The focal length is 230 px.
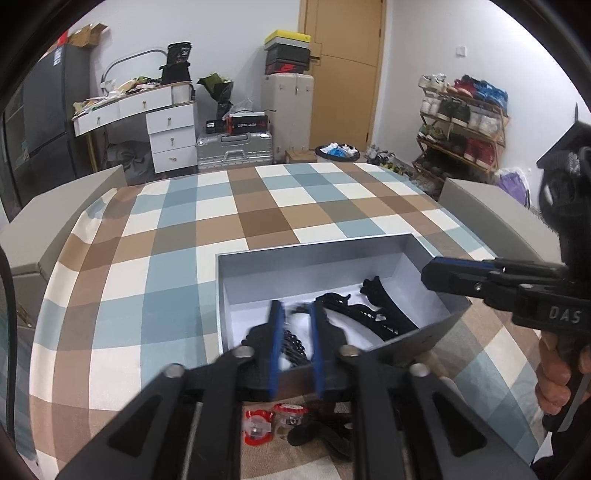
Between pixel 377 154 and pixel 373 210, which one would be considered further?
pixel 377 154

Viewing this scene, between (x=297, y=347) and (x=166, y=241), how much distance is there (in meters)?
0.221

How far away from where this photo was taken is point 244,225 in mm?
307

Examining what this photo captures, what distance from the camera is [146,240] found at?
271 millimetres

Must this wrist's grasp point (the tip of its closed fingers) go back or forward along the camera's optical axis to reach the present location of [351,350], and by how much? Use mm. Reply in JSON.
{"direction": "back", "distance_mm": 54}

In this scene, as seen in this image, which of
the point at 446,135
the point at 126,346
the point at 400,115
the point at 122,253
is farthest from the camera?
the point at 400,115

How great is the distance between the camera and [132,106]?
3.151 ft

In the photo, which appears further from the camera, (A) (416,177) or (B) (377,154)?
(B) (377,154)

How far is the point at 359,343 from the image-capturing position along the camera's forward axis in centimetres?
17.8

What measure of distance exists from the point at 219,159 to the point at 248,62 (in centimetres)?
102.4

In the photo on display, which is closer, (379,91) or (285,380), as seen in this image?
(285,380)

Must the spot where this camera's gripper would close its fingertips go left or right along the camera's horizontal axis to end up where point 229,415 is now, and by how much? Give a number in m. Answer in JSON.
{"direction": "left", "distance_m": 0.018}

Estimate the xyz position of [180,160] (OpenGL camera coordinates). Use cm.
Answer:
(-81.7, 65.2, -137.7)

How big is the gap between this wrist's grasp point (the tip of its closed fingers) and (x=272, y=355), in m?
0.054

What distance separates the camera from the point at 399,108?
5.583 feet

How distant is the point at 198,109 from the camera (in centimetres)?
149.2

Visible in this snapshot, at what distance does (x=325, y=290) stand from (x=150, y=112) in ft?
5.300

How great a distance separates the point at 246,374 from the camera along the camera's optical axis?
2.75 inches

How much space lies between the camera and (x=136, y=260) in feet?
0.781

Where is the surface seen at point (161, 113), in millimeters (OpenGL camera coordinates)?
(-883, 917, -1101)

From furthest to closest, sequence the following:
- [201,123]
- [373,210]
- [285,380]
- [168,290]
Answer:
[201,123] → [373,210] → [168,290] → [285,380]

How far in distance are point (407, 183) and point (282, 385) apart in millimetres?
523

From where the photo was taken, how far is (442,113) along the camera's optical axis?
1.033m

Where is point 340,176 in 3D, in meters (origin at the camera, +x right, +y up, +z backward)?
(0.097, 0.164, -0.468)

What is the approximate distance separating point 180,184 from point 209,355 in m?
0.371

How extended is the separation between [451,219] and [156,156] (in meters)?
1.696

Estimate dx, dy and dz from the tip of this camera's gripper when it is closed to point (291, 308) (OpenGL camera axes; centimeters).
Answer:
(-0.3, -1.5, -7.0)
